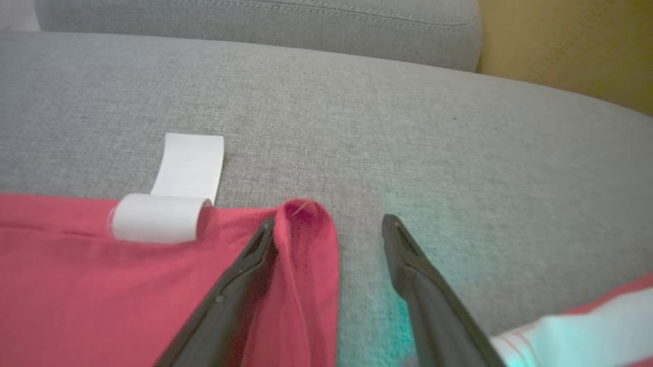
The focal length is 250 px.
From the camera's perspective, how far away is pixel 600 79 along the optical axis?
0.265 m

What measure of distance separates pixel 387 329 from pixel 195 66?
17.8 centimetres

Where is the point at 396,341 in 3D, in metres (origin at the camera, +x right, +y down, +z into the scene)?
(0.025, 0.049, 0.089)

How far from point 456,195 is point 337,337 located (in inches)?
3.43

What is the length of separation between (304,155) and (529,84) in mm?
205

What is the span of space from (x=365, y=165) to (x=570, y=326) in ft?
0.323

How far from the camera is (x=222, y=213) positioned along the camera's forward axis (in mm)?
101

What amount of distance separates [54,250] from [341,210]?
10.8 centimetres

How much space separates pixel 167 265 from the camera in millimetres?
88

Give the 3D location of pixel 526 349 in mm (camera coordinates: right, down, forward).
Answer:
(60, 44, 73)

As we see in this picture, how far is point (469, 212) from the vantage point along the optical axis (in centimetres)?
12.0

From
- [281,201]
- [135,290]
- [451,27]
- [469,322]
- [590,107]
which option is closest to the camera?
[469,322]

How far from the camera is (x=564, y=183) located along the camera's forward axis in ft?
0.460

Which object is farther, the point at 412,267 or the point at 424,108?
the point at 424,108

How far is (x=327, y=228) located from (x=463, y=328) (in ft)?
0.188

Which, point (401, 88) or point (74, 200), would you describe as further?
point (401, 88)

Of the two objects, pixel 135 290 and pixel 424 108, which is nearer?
pixel 135 290

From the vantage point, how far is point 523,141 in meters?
0.154

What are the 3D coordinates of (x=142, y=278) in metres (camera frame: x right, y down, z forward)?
(-0.064, 0.026, 0.086)

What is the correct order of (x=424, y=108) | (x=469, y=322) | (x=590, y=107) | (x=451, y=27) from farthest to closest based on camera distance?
1. (x=451, y=27)
2. (x=590, y=107)
3. (x=424, y=108)
4. (x=469, y=322)

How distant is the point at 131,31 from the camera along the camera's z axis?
26.0 cm

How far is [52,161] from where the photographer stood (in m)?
0.107

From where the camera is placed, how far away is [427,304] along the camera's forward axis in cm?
6.8
